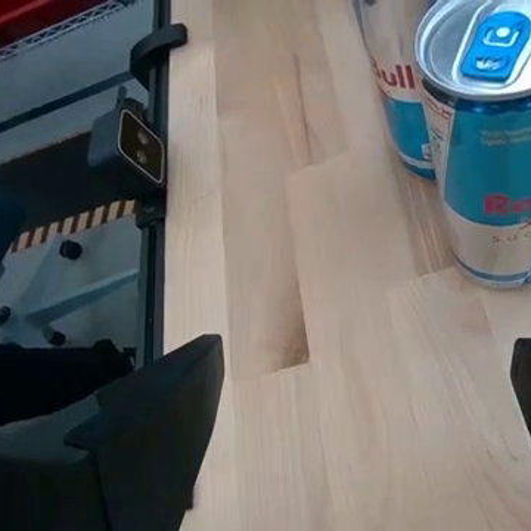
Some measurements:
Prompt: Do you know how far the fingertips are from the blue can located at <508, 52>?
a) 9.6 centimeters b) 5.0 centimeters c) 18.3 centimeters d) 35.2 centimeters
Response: a

